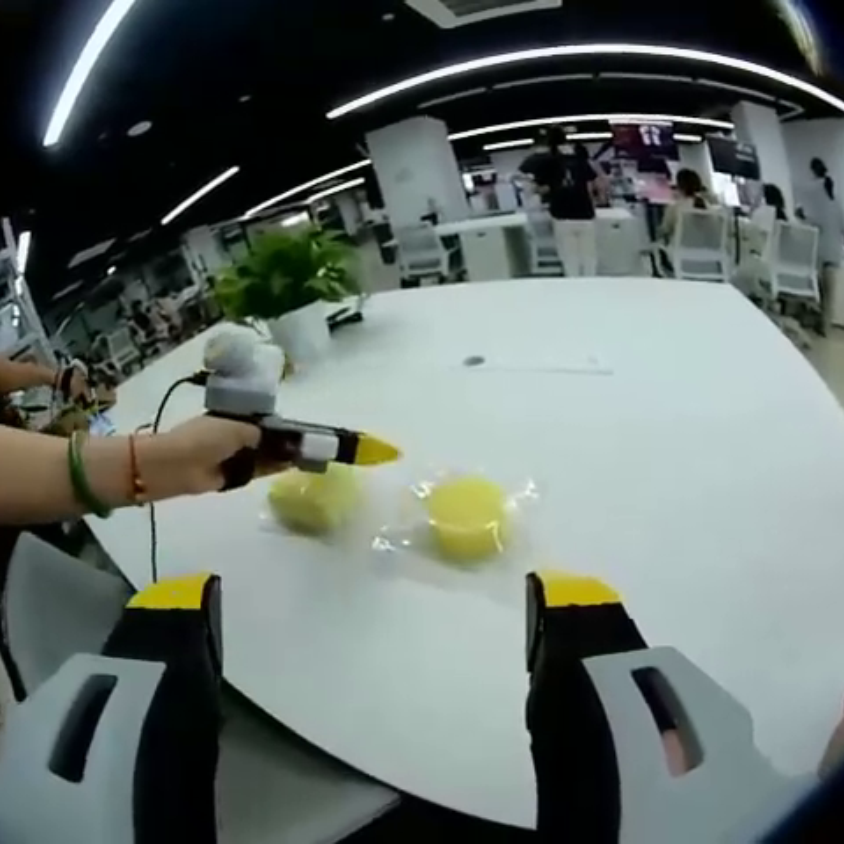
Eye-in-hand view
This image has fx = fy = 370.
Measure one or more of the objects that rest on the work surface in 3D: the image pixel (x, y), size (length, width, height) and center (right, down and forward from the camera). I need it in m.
- yellow round sponge: [468, 521], [0.067, 0.067, 0.038], [0.045, 0.091, 0.332] m

